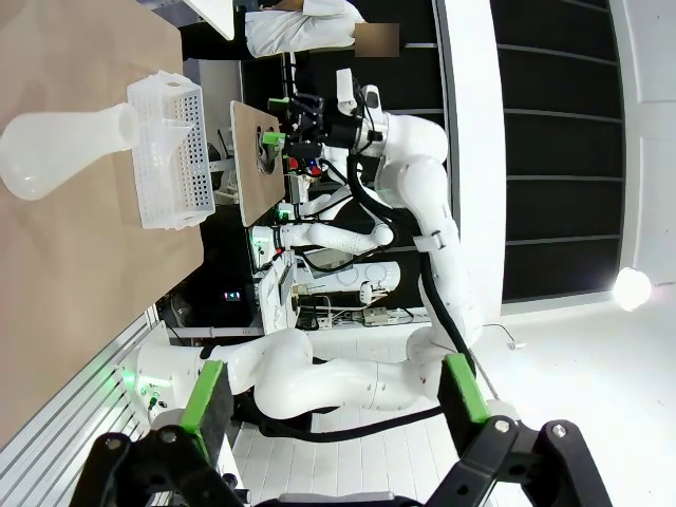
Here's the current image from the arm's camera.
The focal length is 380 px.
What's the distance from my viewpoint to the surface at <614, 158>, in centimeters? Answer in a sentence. The surface at <614, 158> appears at a camera distance of 413.1 cm.
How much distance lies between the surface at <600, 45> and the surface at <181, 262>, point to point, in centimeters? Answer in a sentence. As the crow flies, the surface at <600, 45> to the surface at <181, 262> is 568.9 cm.
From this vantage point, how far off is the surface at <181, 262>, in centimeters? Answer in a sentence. The surface at <181, 262> is at a depth of 77.8 cm.
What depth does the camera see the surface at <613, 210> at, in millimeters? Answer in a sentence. The z-distance from the camera to the surface at <613, 210> is 4334 mm.
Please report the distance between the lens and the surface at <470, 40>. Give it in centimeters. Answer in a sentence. The surface at <470, 40> lies at roughly 373.7 cm from the camera.
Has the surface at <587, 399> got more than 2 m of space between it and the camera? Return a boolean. True
